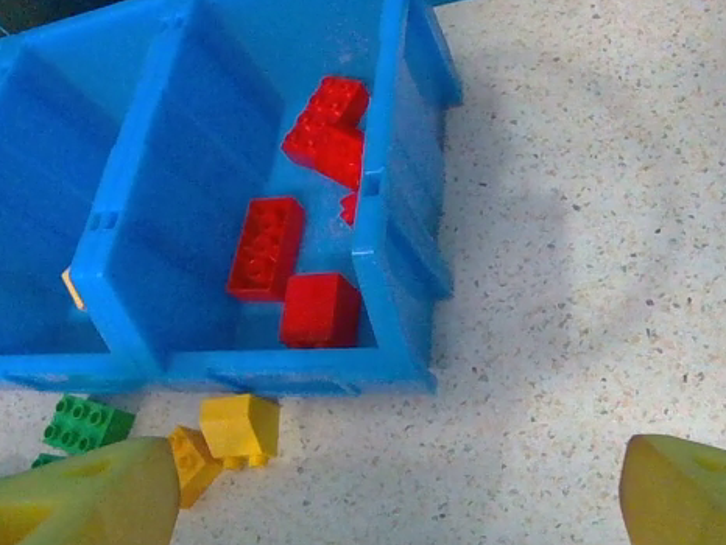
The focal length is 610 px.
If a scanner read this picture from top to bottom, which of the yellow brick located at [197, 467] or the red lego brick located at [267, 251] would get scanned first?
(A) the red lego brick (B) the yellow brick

A

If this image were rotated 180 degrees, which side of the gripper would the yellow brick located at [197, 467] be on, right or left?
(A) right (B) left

A

